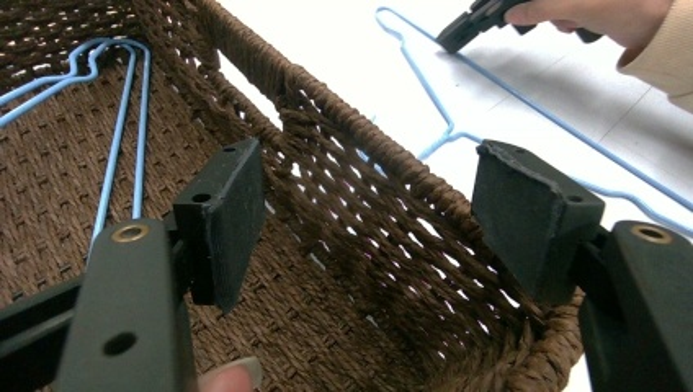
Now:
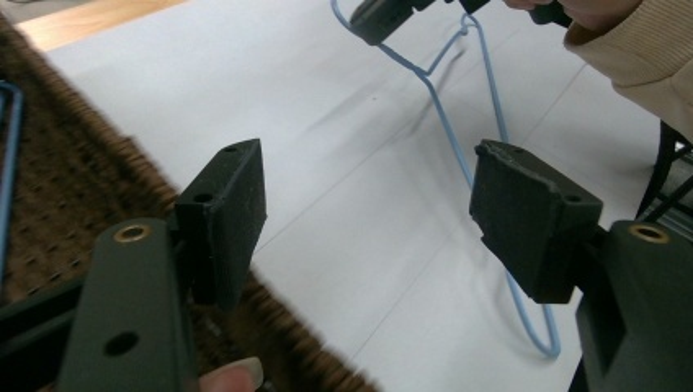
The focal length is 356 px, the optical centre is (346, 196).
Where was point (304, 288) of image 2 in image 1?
hidden
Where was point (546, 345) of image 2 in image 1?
hidden
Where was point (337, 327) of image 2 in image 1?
hidden
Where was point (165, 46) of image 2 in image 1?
[266, 24]
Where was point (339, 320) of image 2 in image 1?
hidden
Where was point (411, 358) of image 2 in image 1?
hidden
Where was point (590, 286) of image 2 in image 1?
on the gripper
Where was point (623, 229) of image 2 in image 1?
on the gripper
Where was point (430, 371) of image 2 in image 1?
hidden
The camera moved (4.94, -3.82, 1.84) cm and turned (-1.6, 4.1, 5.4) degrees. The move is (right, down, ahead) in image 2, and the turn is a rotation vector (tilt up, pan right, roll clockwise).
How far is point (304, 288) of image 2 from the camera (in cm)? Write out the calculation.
Match in image 1: hidden, so can't triangulate
Estimated depth ≈ 22.8 cm
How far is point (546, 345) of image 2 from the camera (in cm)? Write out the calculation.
Match in image 1: hidden, so can't triangulate
Estimated depth ≈ 22.4 cm
